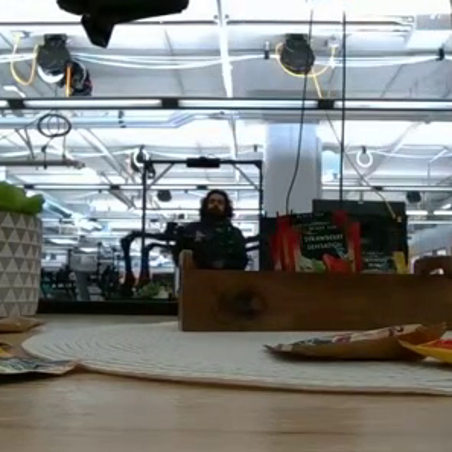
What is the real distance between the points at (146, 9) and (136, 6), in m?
0.009
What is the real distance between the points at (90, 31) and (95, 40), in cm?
1.5
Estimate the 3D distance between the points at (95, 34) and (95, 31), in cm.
0.3
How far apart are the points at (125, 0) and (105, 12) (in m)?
0.030
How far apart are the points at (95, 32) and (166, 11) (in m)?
0.081
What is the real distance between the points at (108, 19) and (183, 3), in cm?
6.3
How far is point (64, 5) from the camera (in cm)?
40.3
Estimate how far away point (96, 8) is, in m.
0.411
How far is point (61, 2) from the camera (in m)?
0.399
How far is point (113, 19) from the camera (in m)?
0.409
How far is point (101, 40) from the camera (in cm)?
45.4
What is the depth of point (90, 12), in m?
0.424
